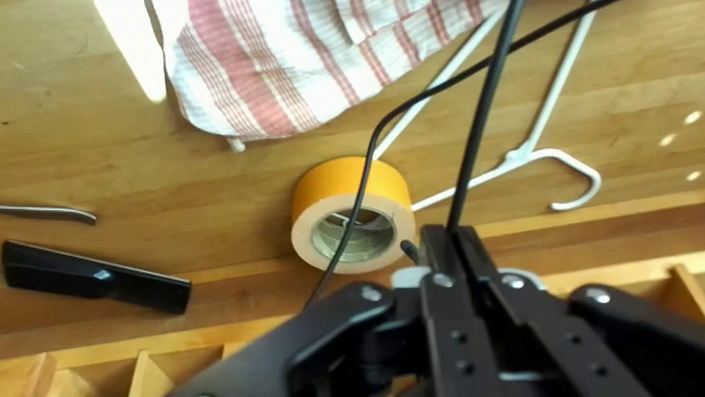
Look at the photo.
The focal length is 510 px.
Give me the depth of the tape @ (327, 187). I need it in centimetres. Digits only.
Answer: 45.8
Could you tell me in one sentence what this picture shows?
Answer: A black robotic gripper with dark cables is seen above a wooden surface holding a roll of orange-yellow tape, a red-and-white striped cloth, a white hanger, a black object and part of a metal item, with a wooden compartmented tray along the bottom.
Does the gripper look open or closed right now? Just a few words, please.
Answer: Hard to tell from this view
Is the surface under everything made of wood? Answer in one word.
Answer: Yes
